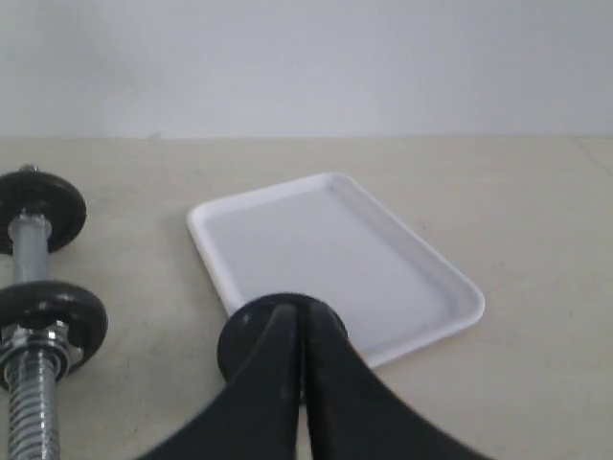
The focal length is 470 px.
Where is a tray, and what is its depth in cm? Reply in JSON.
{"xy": [384, 249], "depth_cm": 46.9}
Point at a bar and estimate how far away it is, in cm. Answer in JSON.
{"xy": [31, 244], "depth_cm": 39.3}
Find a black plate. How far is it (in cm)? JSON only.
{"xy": [238, 339], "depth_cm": 33.9}
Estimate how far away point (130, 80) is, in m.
0.648
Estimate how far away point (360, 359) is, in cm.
9.0
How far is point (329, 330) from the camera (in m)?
0.099
